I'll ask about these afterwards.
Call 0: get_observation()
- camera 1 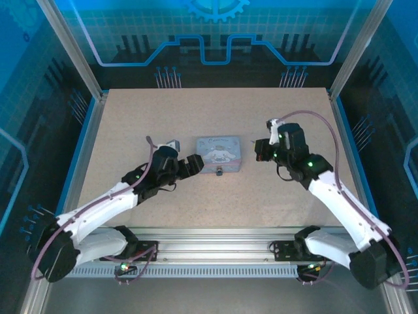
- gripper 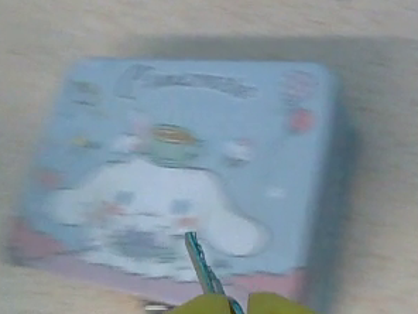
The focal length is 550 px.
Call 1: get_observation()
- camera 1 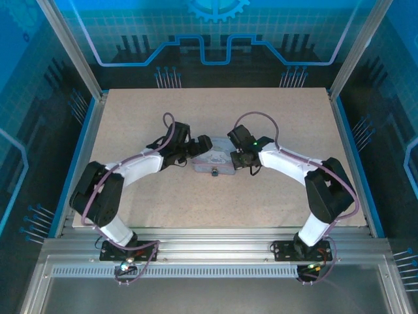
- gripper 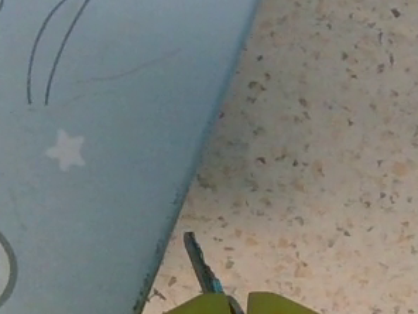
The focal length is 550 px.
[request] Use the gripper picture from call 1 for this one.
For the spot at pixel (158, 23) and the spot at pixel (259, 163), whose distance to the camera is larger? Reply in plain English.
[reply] Between the spot at pixel (158, 23) and the spot at pixel (259, 163), the greater distance from the camera belongs to the spot at pixel (259, 163).
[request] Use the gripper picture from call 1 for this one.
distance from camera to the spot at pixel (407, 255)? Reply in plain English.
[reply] The spot at pixel (407, 255) sits 0.162 m from the camera.
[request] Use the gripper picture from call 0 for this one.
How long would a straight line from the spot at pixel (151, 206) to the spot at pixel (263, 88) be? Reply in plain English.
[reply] The spot at pixel (263, 88) lies at a distance from the spot at pixel (151, 206) of about 0.083 m.
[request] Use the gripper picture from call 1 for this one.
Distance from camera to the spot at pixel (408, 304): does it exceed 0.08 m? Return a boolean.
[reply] true
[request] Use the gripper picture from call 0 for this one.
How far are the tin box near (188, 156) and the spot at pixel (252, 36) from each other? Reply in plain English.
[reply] As the crow flies, the tin box near (188, 156) to the spot at pixel (252, 36) is 0.141 m.
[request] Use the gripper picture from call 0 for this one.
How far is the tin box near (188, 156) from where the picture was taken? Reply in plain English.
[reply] From the lens, the tin box near (188, 156) is about 0.287 m away.
